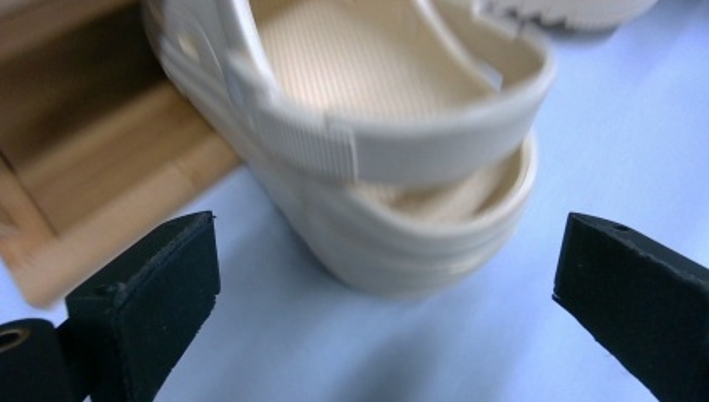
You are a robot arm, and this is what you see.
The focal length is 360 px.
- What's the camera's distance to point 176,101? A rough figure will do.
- 20 cm.
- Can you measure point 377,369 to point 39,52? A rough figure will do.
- 27 cm.
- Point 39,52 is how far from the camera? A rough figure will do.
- 22 cm.
